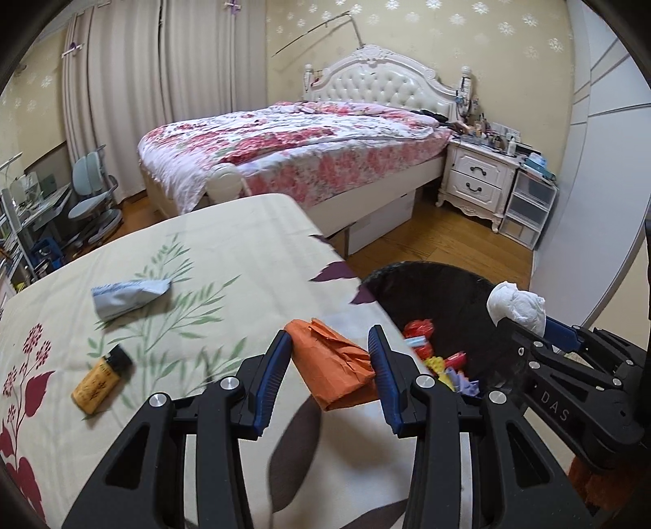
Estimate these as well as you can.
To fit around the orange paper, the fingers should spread 33mm.
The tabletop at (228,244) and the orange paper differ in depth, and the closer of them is the orange paper.
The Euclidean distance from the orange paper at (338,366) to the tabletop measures 225mm.
